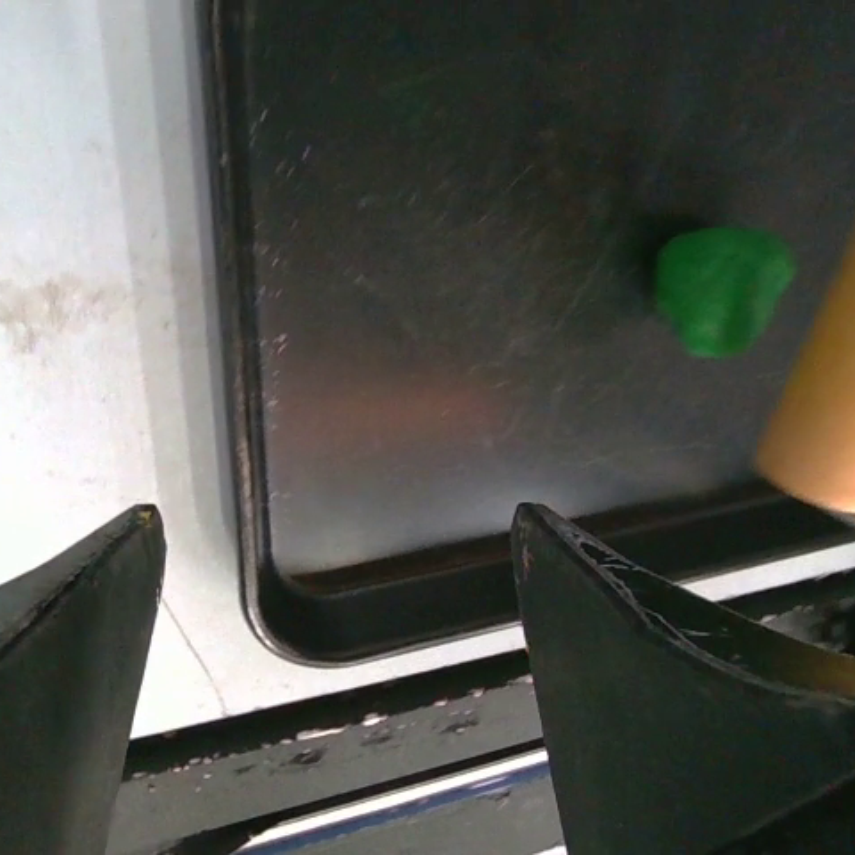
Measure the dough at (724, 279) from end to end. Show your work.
Real size ≈ 4.5 cm
Edges: (724, 227), (724, 357)
Apparent size = 357 - 227 = 130 px
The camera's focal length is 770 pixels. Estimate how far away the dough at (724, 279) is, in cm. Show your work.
Distance = focal length · real size / apparent size = 770 · 4.5 / 130 = 26.7 cm
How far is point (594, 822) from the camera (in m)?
0.102
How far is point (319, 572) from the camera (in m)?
0.285
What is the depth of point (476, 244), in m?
0.252
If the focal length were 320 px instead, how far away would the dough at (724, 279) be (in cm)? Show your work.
Distance = focal length · real size / apparent size = 320 · 4.5 / 130 = 11.1 cm
